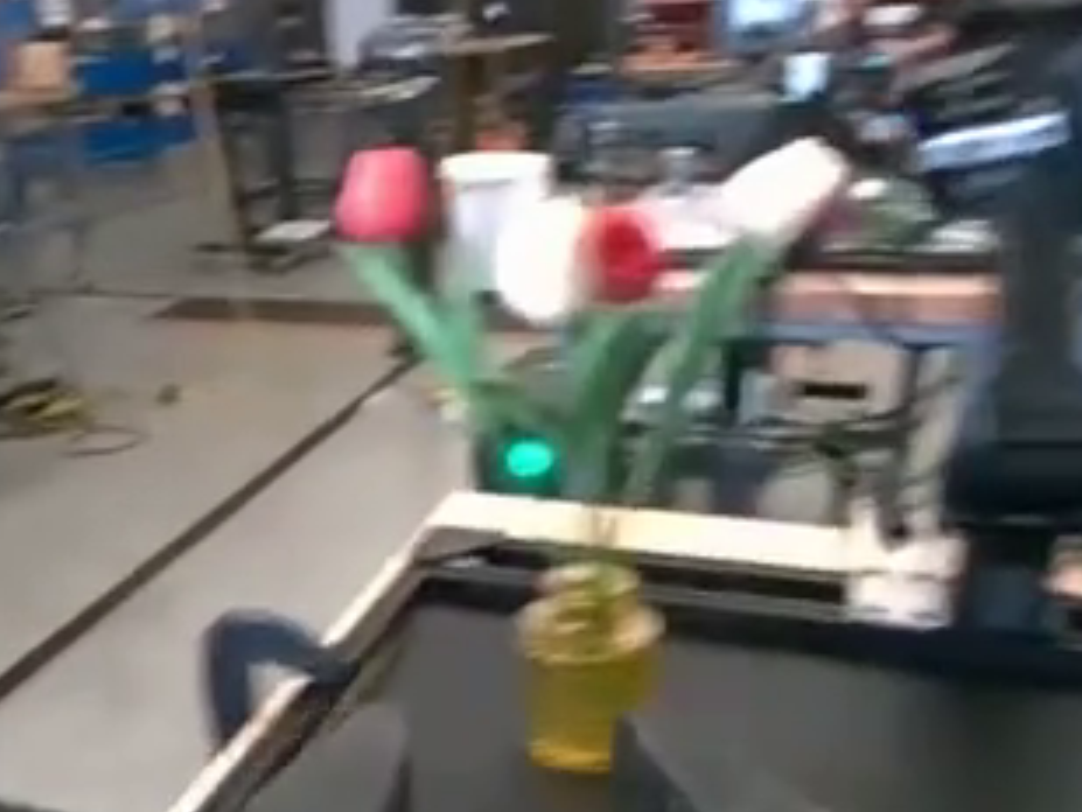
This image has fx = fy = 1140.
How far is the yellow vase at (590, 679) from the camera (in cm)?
60.9
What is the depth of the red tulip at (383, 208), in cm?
54.0
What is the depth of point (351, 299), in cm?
513.9
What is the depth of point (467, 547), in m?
0.813
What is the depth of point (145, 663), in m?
2.450
